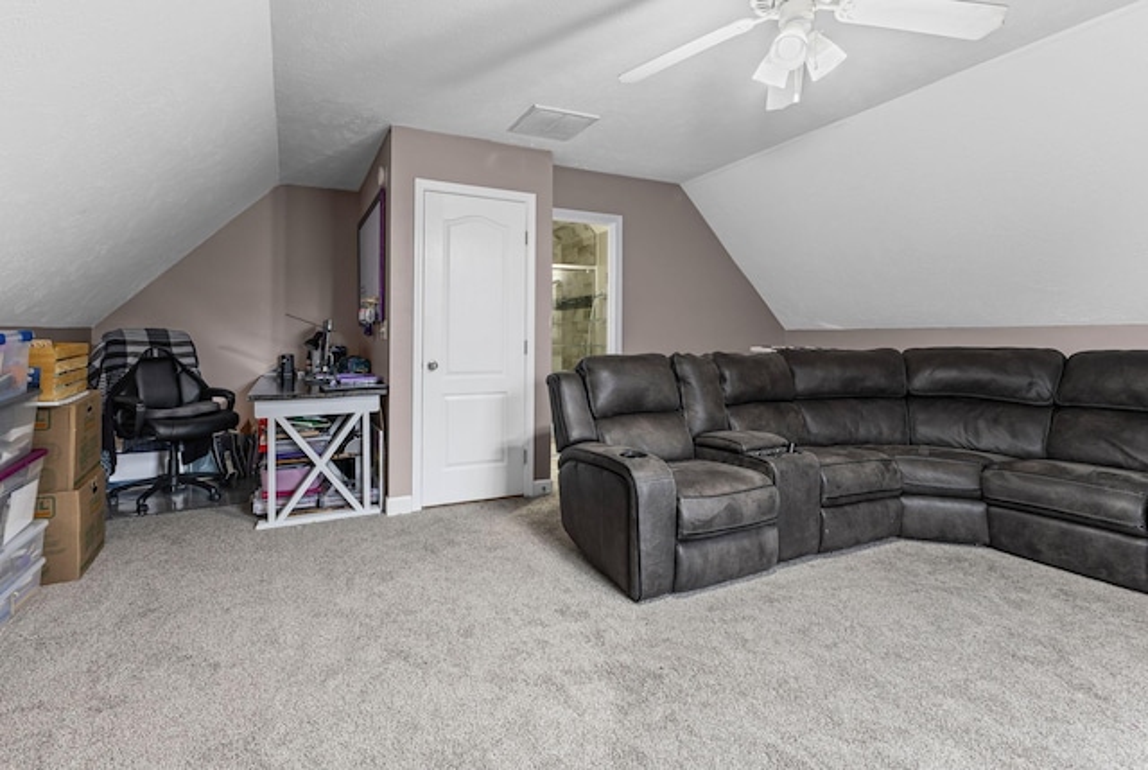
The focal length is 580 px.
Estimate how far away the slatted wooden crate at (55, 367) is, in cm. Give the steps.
Endpoints: (52, 340), (52, 402)
True span: about 27.7 cm
Span in pixels = 402 - 340 = 62 px
Distance = focal length * true span / span in pixels = 580 * 27.7 / 62 = 259.1 cm
